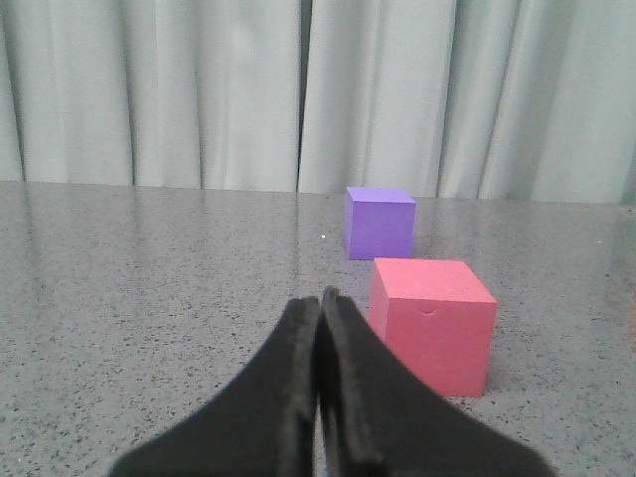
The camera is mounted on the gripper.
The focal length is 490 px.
The distance from the camera to point [42, 460] is 22 centimetres.
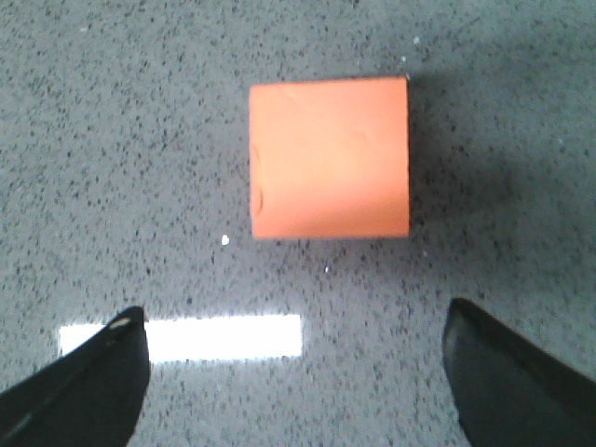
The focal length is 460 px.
The distance from the camera to point [227, 335] is 24 centimetres.
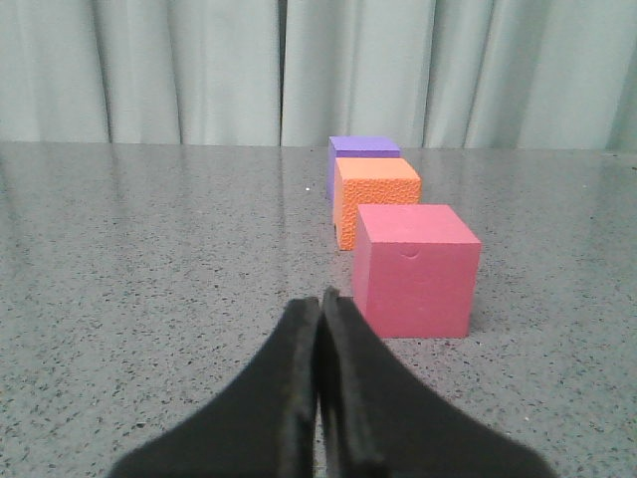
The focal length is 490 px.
The distance from the camera to point [436, 244] is 26 centimetres.
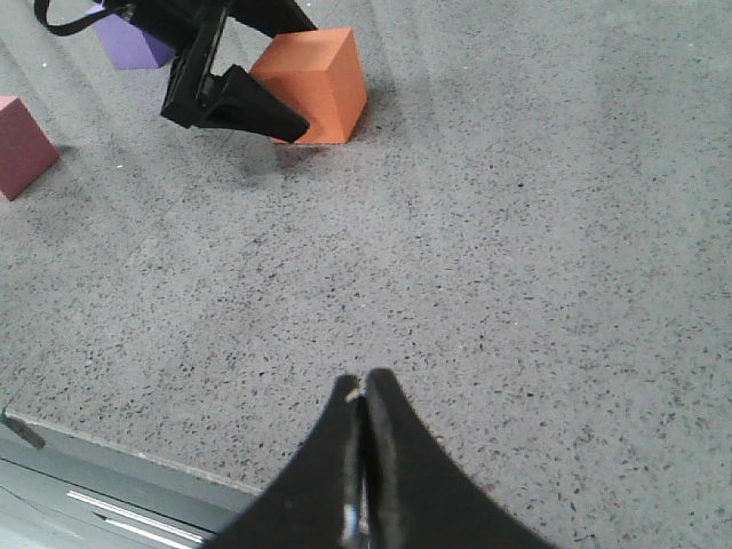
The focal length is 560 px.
The distance from the camera to point [670, 528] is 20 centimetres.
